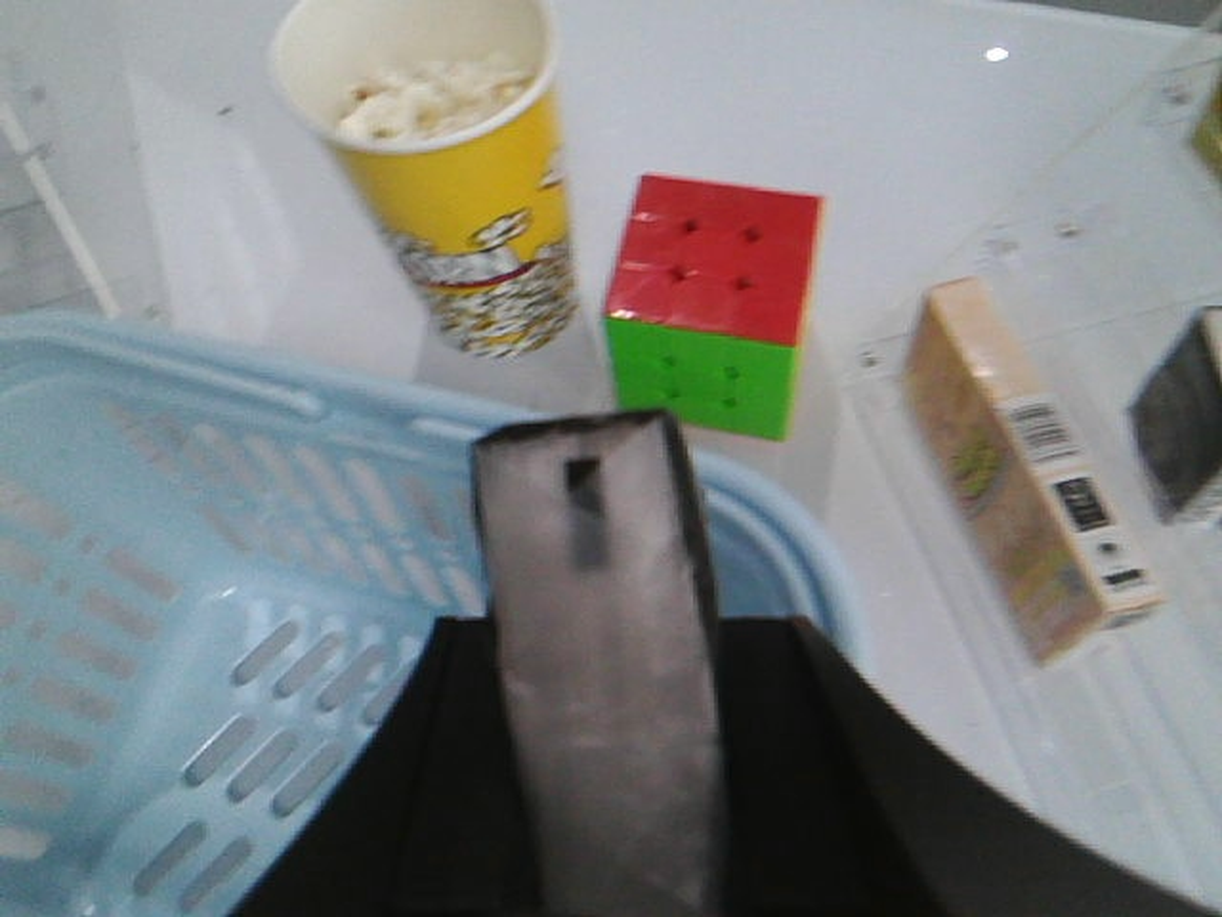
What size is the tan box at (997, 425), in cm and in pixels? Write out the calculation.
True span ≈ 15.4 cm
Endpoints: (930, 290), (1098, 627)
Span in pixels = √((1098 − 930)² + (627 − 290)²) = 377 px
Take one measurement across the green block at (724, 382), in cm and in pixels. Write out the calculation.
True span ≈ 8.5 cm
Endpoints: (614, 363), (793, 394)
Span in pixels = √((793 − 614)² + (394 − 363)²) = 182 px
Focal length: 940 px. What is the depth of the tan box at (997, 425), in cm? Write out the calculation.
Depth = focal length × true span ÷ span in pixels = 940 × 15.4 ÷ 377 = 38.4 cm
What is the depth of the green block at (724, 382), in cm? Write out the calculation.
Depth = focal length × true span ÷ span in pixels = 940 × 8.5 ÷ 182 = 43.9 cm
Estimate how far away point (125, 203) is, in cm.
59.2
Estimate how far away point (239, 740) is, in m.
0.420
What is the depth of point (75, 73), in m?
0.655
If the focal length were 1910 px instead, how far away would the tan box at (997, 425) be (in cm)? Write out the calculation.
Depth = focal length × true span ÷ span in pixels = 1910 × 15.4 ÷ 377 = 78.0 cm
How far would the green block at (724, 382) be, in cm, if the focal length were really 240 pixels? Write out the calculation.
Depth = focal length × true span ÷ span in pixels = 240 × 8.5 ÷ 182 = 11.2 cm
